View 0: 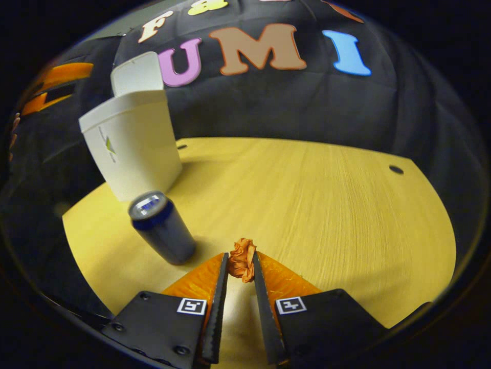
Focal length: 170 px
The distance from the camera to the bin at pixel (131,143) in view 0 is 28 centimetres.
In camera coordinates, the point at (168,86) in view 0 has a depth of 68 centimetres.
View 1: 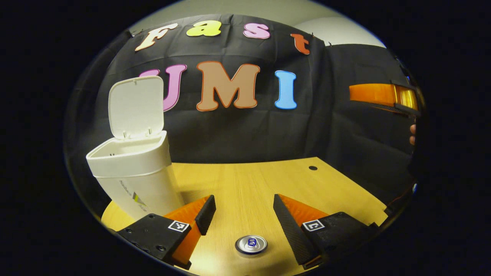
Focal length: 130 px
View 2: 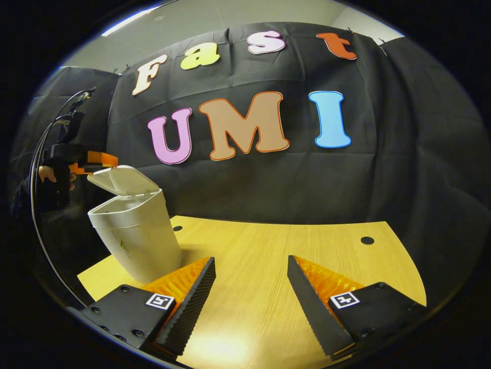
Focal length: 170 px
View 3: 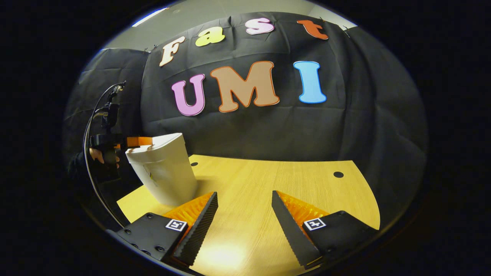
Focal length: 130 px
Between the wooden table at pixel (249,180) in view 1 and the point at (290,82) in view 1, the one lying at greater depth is the point at (290,82) in view 1.
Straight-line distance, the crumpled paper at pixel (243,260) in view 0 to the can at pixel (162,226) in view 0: 11 centimetres.
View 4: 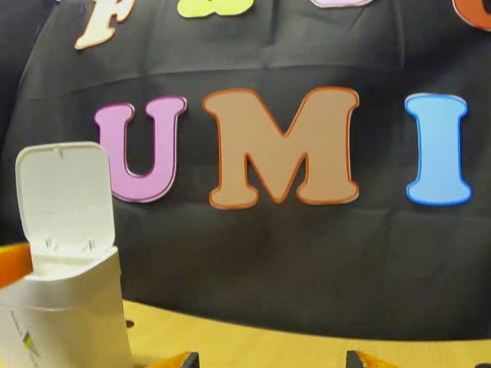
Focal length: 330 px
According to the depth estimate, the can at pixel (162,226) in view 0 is 18 centimetres from the camera.
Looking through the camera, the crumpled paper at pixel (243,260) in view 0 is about 14 centimetres away.
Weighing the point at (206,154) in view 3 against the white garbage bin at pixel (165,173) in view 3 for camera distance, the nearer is the white garbage bin at pixel (165,173) in view 3.
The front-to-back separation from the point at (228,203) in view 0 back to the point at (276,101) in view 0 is 28 centimetres.
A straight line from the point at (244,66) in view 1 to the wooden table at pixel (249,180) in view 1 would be 64 centimetres long.
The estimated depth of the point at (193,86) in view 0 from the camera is 67 centimetres.
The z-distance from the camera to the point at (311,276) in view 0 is 19 centimetres.
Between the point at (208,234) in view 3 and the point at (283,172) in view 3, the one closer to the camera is the point at (208,234) in view 3.
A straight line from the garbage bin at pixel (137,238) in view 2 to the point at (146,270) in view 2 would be 13 centimetres long.
